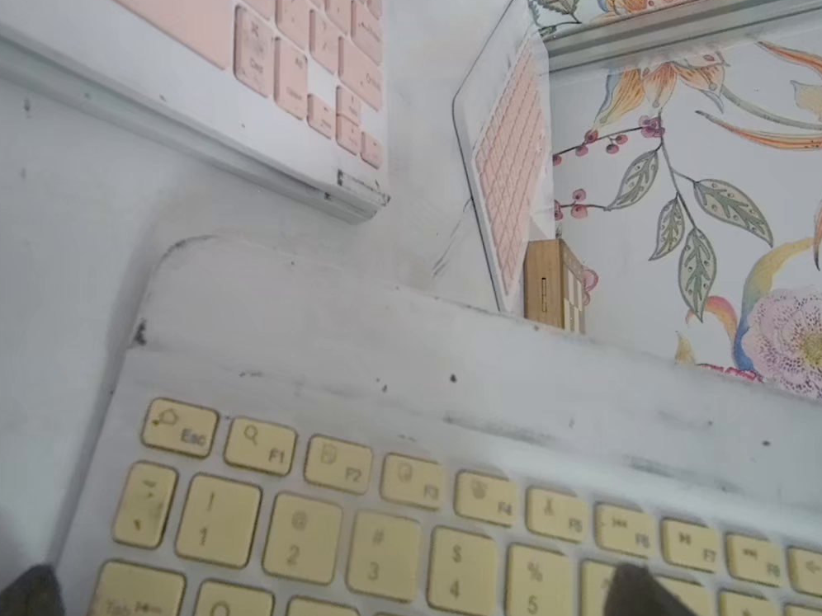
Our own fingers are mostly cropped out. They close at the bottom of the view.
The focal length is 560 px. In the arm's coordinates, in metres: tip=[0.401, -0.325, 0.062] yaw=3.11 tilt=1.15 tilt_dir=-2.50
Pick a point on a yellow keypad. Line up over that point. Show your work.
Yellow keypad: pixel (181, 426)
Where the gripper would land: (289, 587)
Gap right in the picture ≈ -0.008 m
Gap up in the picture ≈ 0.027 m
Picture right, in the arm's axes = (cos(yaw), sin(yaw)) = (cos(3.11), sin(3.11)) = (-1.000, 0.032)
Picture up, in the arm's axes = (-sin(yaw), cos(yaw)) = (-0.032, -1.000)
Move = gap right · picture right + gap up · picture up = -0.008 · (-1.000, 0.032) + 0.027 · (-0.032, -1.000) = (0.007, -0.027) m
Goal = tip + move = (0.401, -0.325) + (0.007, -0.027) = (0.408, -0.352) m
Length of the move = √(0.007² + (-0.027)²) = 0.028 m
Lined up to begin with (within 0.02 m)? 0.028 ≥ 0.02, so no
